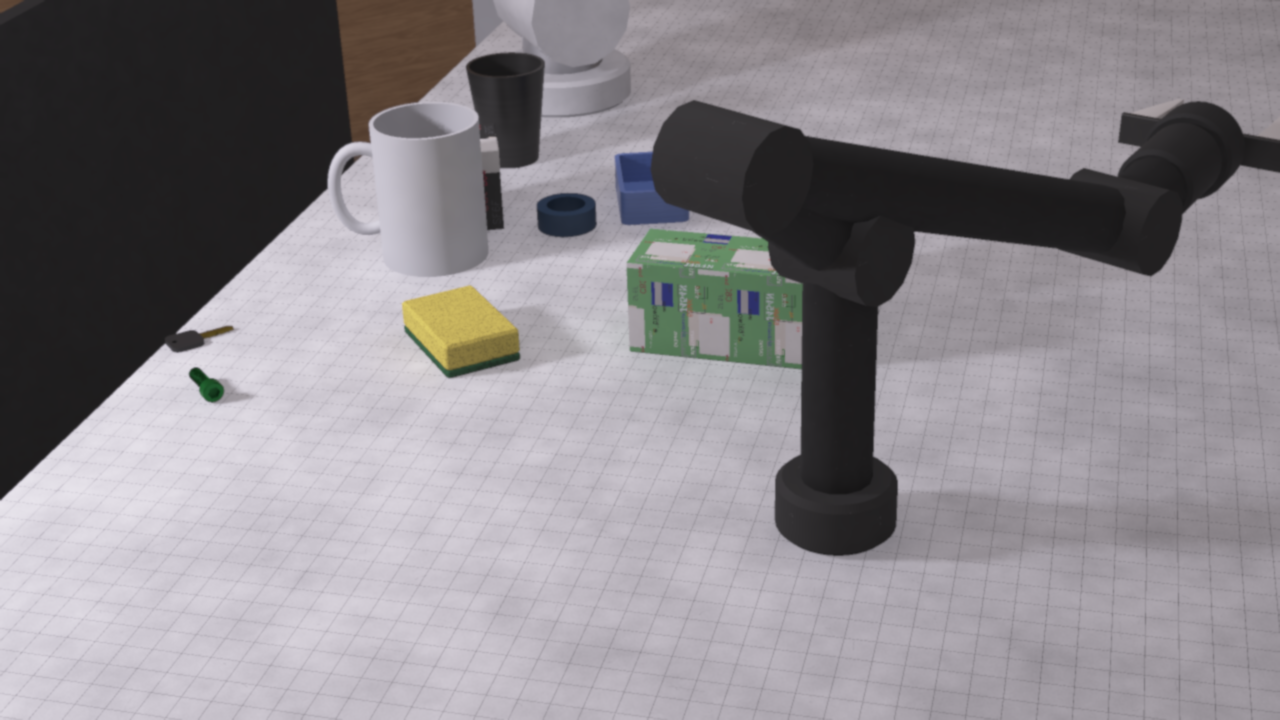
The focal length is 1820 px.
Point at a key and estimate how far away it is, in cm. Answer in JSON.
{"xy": [193, 338], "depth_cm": 132.9}
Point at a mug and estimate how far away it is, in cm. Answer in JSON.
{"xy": [422, 188], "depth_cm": 138.6}
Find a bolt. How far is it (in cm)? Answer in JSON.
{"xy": [207, 385], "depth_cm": 124.1}
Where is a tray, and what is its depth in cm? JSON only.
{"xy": [641, 193], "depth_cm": 148.6}
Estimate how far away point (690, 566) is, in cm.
105.4
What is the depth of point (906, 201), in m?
0.971
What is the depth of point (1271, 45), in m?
1.856
